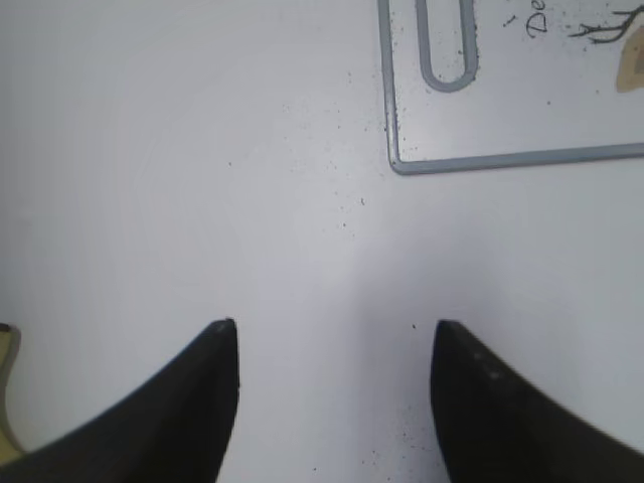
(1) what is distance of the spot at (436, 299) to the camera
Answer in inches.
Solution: 13.8in
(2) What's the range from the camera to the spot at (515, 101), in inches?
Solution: 13.8in
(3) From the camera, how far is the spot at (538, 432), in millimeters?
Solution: 73mm
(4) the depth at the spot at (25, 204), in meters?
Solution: 0.398m
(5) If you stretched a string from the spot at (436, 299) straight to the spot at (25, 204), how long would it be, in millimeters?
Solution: 329mm
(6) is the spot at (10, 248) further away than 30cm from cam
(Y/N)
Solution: Y
